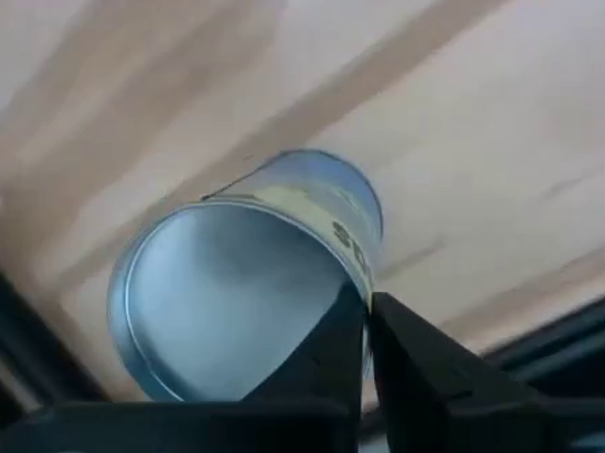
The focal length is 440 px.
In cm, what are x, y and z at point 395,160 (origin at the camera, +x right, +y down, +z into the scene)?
(4.0, -2.8, 18.9)

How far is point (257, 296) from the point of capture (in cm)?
12.3

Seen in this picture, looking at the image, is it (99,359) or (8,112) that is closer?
(8,112)

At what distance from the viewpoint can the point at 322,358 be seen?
0.071 m

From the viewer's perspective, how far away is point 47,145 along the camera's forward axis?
0.709 feet

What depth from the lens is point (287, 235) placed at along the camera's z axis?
0.395 ft

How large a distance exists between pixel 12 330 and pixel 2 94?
120 millimetres

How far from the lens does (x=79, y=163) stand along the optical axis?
21.6 cm

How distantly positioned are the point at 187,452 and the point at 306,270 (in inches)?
3.38

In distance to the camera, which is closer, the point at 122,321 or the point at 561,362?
the point at 122,321

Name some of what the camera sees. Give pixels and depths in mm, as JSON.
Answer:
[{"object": "blue-label can", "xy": [226, 287], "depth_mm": 123}]

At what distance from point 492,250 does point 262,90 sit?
122 millimetres

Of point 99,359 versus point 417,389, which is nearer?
point 417,389

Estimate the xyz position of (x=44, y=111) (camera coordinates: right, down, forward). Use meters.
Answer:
(-0.120, -0.054, 0.211)

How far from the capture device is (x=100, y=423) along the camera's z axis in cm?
3.6

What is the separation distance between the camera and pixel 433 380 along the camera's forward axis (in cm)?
6.3

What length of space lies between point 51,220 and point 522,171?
0.224 meters

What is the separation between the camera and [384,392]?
0.088 metres
